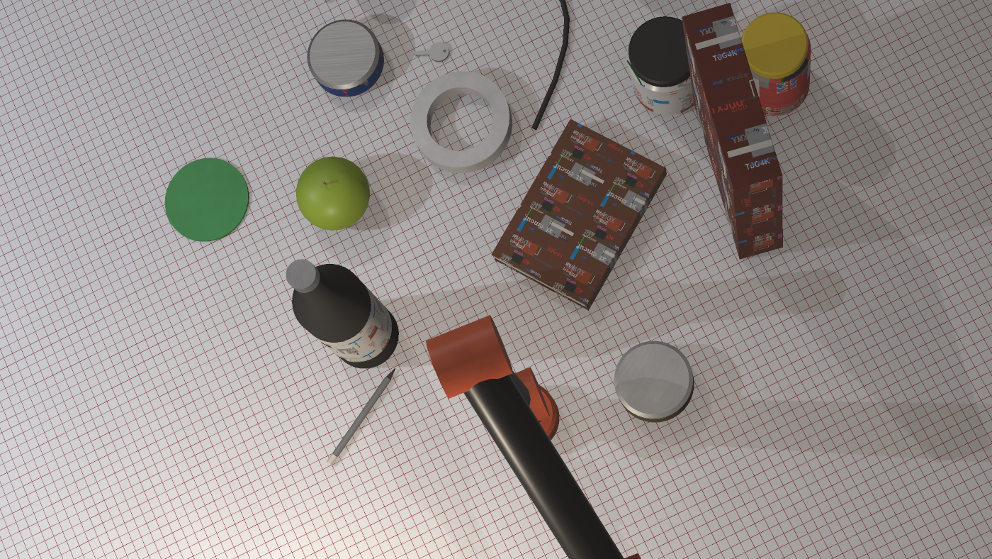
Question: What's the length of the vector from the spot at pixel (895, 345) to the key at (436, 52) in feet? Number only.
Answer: 2.0

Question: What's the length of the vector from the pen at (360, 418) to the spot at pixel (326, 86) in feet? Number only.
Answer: 1.3

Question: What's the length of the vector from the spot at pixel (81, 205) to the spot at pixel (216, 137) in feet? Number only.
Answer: 0.6

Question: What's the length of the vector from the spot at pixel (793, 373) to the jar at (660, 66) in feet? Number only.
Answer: 1.2

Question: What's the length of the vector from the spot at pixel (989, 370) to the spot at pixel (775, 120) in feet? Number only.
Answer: 1.2

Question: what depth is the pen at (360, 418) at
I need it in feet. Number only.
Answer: 7.0

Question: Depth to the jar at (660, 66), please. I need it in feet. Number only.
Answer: 6.8

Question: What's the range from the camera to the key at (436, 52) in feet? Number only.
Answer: 7.3

